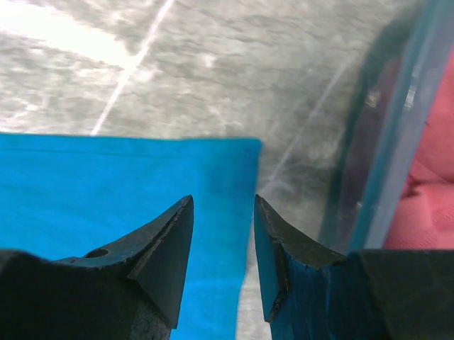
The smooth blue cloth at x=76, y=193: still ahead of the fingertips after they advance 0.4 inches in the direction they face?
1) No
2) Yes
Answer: 2) Yes
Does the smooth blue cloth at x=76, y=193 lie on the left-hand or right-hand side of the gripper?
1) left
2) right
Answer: 1) left
